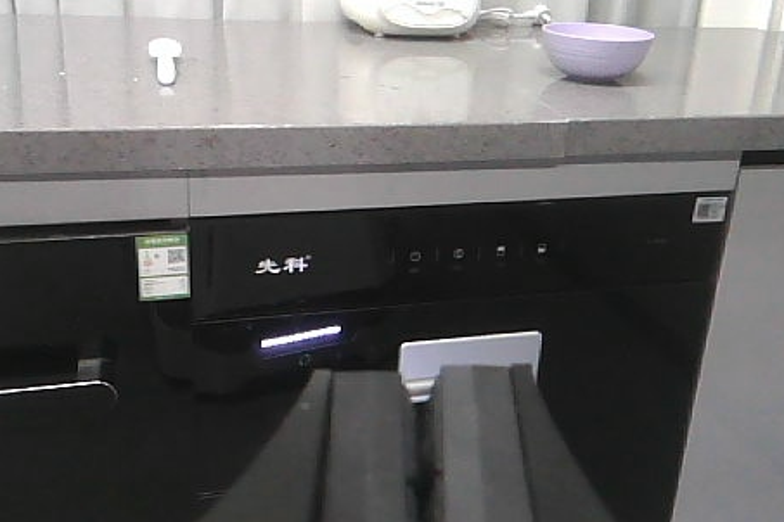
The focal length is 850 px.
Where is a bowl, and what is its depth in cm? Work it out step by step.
Position in the image: (603, 52)
Opposite edges: (546, 51), (648, 51)
Size in pixels = 648 - 546 = 102 px
Physical size ≈ 12.0 cm
Distance from the camera = focal length * physical size / size in pixels = 850 * 12.0 / 102 = 100.0 cm
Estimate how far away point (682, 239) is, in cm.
97.6
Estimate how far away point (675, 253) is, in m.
0.98
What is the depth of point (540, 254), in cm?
93.1
